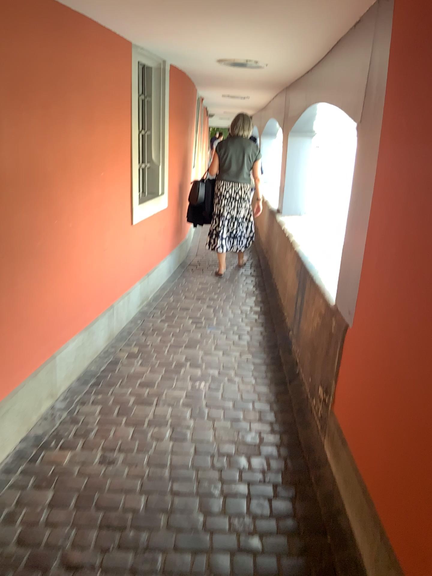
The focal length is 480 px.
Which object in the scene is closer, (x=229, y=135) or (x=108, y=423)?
(x=108, y=423)

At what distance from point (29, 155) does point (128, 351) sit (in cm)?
157

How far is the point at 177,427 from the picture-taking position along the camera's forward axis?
2.44 m

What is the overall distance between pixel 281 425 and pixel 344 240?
3.34 ft

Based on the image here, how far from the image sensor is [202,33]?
2.71m

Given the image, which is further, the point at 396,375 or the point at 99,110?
the point at 99,110

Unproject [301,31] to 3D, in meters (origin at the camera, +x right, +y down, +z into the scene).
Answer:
(0.45, -1.32, 2.53)

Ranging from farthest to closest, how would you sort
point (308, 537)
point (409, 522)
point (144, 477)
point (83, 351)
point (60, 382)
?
point (83, 351)
point (60, 382)
point (144, 477)
point (308, 537)
point (409, 522)

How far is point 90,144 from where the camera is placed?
2.77 m

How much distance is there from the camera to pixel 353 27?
232cm

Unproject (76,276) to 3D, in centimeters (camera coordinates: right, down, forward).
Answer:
(-80, -3, 277)

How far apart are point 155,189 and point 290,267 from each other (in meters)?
1.41

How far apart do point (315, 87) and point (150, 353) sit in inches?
84.9

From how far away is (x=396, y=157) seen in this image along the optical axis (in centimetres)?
159

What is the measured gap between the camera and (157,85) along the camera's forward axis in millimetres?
4102

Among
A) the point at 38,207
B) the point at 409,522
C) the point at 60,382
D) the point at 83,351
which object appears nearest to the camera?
the point at 409,522

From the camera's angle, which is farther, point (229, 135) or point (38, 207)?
point (229, 135)

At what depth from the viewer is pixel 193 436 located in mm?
2369

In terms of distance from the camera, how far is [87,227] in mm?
2859

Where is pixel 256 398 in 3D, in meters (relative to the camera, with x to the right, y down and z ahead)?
(0.24, 0.67, 2.75)

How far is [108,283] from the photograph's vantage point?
3.32m

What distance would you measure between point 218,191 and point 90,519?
361 centimetres

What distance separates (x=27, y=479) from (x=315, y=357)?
150cm
